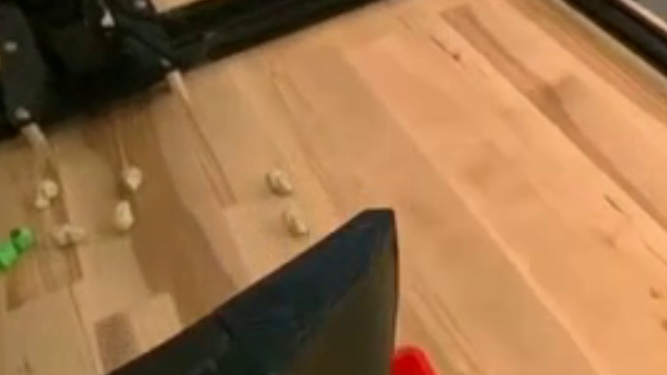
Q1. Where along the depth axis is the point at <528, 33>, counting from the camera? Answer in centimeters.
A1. Approx. 62.9 centimetres.

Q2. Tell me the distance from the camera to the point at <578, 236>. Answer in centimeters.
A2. Approx. 47.2 centimetres.

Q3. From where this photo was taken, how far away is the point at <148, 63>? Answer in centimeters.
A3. Approx. 66.5 centimetres.

